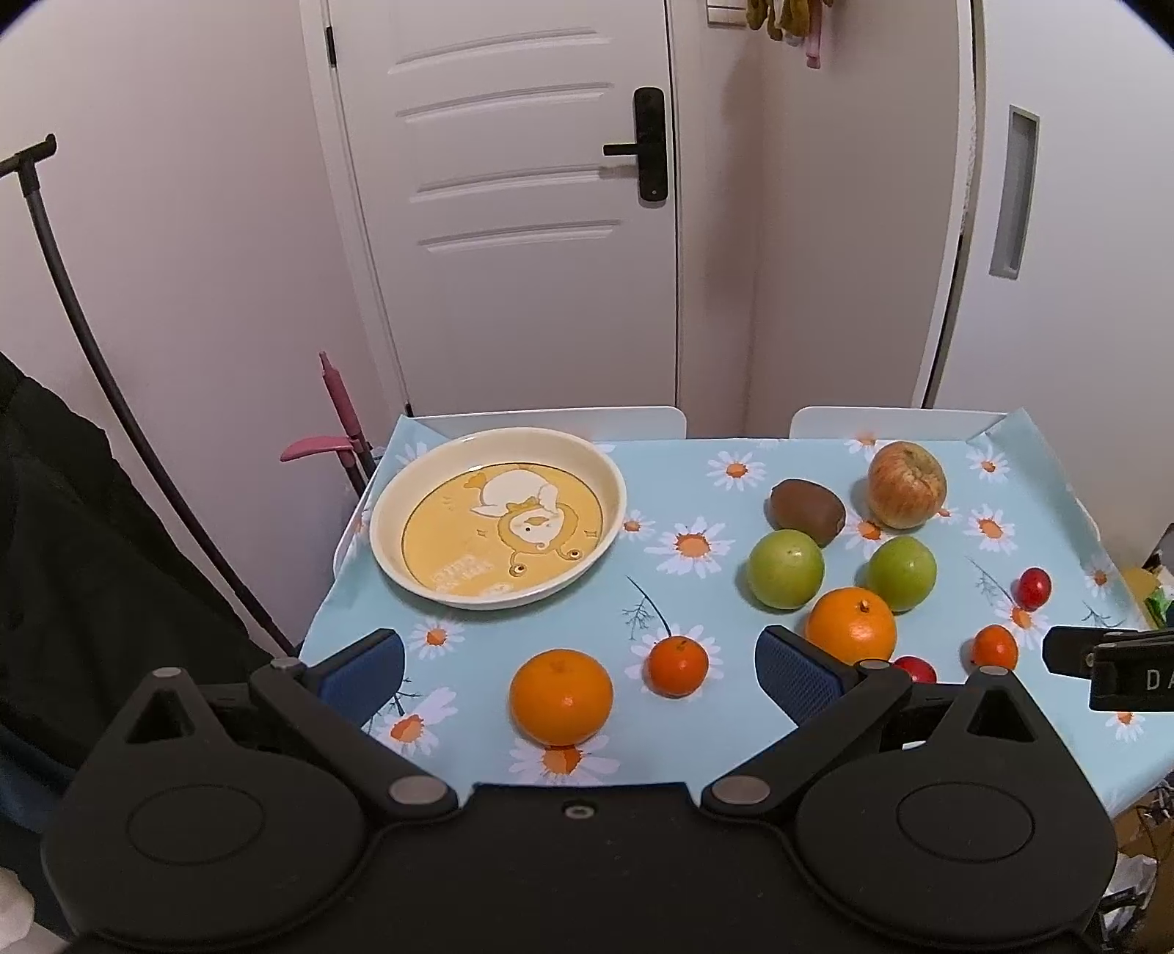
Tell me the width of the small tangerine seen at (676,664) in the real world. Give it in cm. 3.8cm
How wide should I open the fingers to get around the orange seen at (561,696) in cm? 5.7cm
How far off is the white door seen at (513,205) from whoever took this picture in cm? 113.0cm
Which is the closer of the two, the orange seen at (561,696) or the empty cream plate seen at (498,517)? the orange
